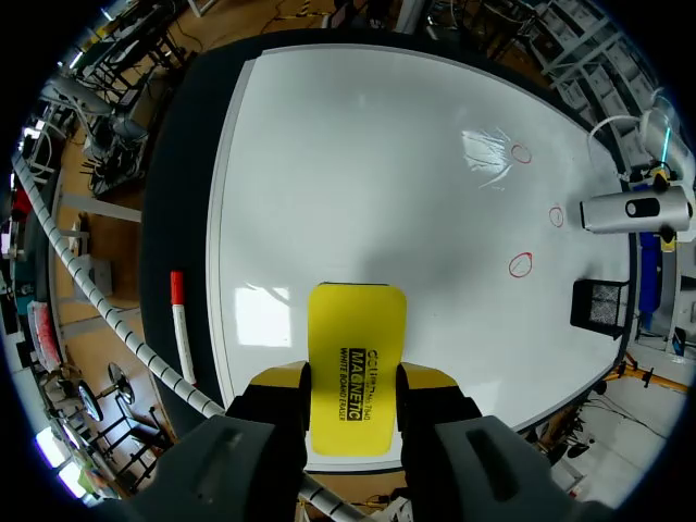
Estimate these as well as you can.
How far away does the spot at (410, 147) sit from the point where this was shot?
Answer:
0.216 m.
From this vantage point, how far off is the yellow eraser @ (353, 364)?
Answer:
The depth is 0.099 m.
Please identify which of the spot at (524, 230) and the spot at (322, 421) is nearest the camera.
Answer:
Looks like the spot at (322, 421).
